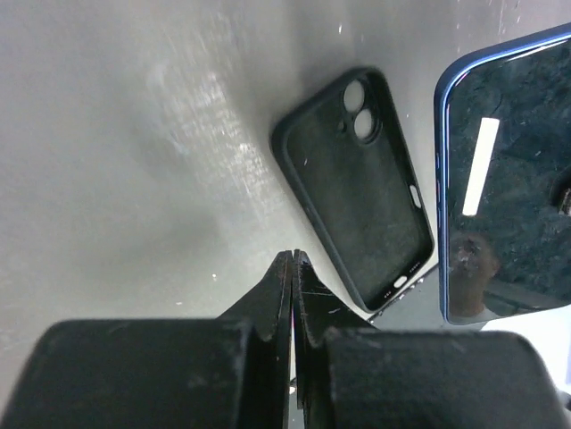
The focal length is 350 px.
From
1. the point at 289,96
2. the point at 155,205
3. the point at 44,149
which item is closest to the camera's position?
the point at 44,149

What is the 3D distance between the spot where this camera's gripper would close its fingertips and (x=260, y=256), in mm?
45

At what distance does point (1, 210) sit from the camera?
12.4 centimetres

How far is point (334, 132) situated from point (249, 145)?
0.167 feet

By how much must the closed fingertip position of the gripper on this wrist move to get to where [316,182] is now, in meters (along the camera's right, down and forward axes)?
(0.014, -0.037, 0.047)

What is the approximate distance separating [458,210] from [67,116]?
6.00 inches

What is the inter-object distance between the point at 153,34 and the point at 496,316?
212 millimetres

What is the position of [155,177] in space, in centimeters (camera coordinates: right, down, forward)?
(-5.8, -1.6, 15.0)

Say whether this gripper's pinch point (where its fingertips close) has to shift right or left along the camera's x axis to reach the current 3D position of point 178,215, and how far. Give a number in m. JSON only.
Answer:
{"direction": "left", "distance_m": 0.052}

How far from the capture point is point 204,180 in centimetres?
16.2

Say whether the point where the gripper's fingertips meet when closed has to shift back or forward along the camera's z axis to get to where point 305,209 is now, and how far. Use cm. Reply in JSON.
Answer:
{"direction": "forward", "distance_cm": 4.9}

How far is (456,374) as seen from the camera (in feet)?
0.10

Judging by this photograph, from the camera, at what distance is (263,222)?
186 millimetres

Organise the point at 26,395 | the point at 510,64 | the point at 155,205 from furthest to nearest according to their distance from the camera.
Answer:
the point at 155,205 > the point at 510,64 > the point at 26,395

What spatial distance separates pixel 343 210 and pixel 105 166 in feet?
0.43

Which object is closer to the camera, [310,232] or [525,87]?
[525,87]

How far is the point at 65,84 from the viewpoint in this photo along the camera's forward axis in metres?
0.12

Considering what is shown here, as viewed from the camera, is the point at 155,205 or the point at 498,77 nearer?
the point at 498,77

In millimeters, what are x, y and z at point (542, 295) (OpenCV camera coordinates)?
(129, 41, 176)

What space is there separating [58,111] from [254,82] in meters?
0.08

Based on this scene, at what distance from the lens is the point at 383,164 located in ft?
0.72

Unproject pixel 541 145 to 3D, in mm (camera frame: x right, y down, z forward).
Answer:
(88, -25, 121)

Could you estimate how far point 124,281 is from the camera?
0.15 m

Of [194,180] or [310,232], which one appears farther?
[310,232]

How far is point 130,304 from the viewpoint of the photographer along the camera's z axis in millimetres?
159

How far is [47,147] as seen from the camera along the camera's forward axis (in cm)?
12.6
